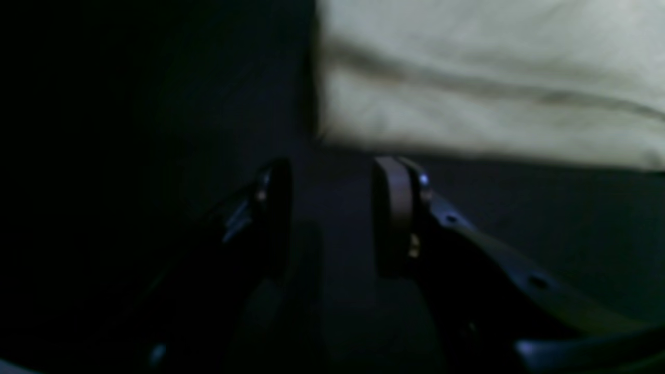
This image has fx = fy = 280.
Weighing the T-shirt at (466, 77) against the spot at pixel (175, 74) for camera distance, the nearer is the spot at pixel (175, 74).
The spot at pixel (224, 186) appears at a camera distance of 17.0 centimeters.
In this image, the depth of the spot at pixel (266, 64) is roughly 19.5 centimeters.
